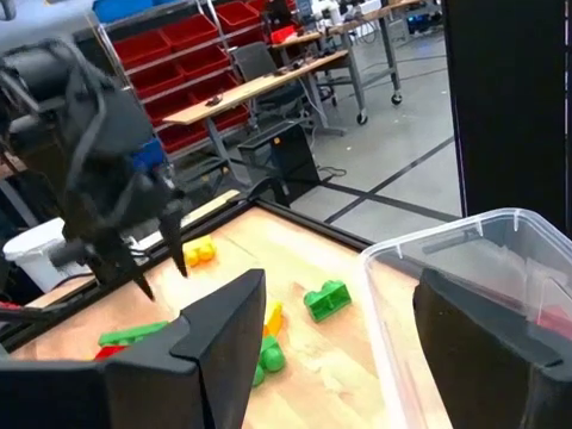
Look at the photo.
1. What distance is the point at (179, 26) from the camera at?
169.8 inches
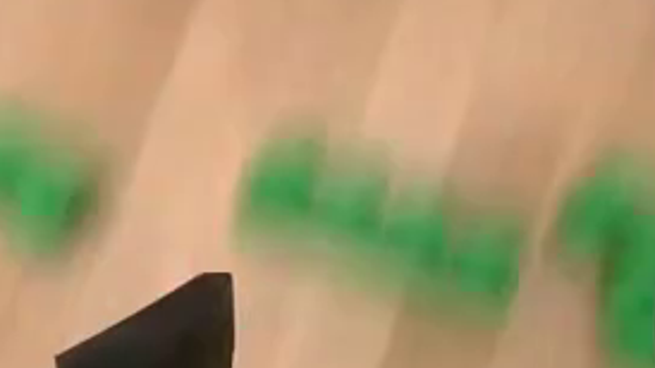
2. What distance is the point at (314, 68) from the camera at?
15.2 inches
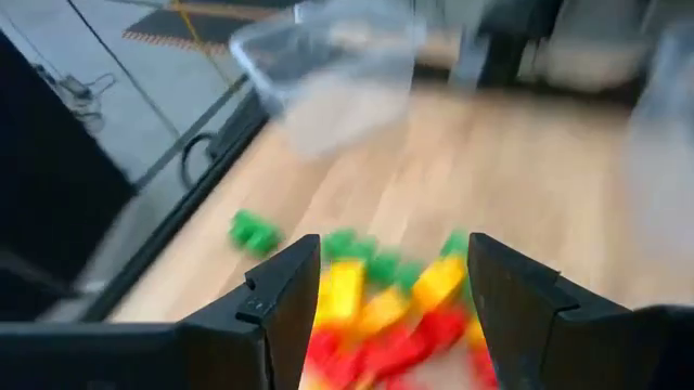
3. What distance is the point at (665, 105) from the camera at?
21.8 inches
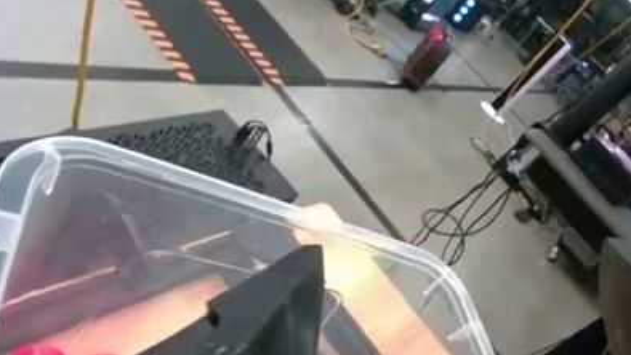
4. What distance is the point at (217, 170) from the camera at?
36.9 inches
